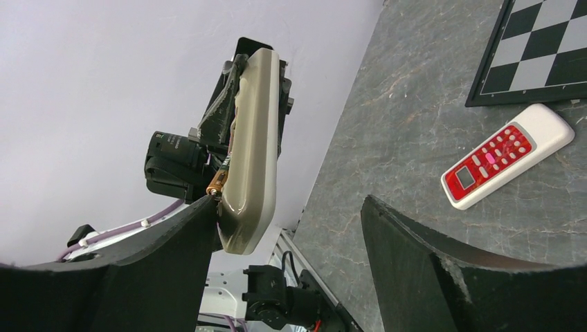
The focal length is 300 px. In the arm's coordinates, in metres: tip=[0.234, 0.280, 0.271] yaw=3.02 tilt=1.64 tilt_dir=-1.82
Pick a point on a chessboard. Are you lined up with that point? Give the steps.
Chessboard: at (532, 68)
Where the gripper would land if it went straight down: (584, 307)
Offset right in the picture ≈ 0.104 m (measured in the arm's xy plane; from this camera angle, the point appears left of the landing spot)
Offset up in the picture ≈ 0.204 m
Picture right, in the arm's axes = (cos(yaw), sin(yaw)) = (cos(3.02), sin(3.02)) = (-0.993, 0.121)
Picture up, in the arm's axes = (-sin(yaw), cos(yaw)) = (-0.121, -0.993)
Move = offset right × picture right + offset up × picture up = 0.104 × (-0.993, 0.121) + 0.204 × (-0.121, -0.993) = (-0.128, -0.190) m
Target = tip + move = (0.234, 0.280) + (-0.128, -0.190) = (0.106, 0.090) m
Length of the move = √((-0.128)² + (-0.190)²) = 0.229 m
Lined up (within 0.02 m)? 0.229 ≥ 0.02, so no
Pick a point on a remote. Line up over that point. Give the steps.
Remote: at (532, 136)
Where the gripper would land if it went straight down: (584, 307)
Offset right in the picture ≈ 0.060 m (measured in the arm's xy plane; from this camera angle, the point appears left of the landing spot)
Offset up in the picture ≈ 0.139 m
Picture right, in the arm's axes = (cos(yaw), sin(yaw)) = (cos(3.02), sin(3.02)) = (-0.993, 0.121)
Picture up, in the arm's axes = (-sin(yaw), cos(yaw)) = (-0.121, -0.993)
Move = offset right × picture right + offset up × picture up = 0.060 × (-0.993, 0.121) + 0.139 × (-0.121, -0.993) = (-0.076, -0.131) m
Target = tip + move = (0.234, 0.280) + (-0.076, -0.131) = (0.158, 0.149) m
Length of the move = √((-0.076)² + (-0.131)²) = 0.151 m
Lined up already (within 0.02 m)? 0.151 ≥ 0.02, so no
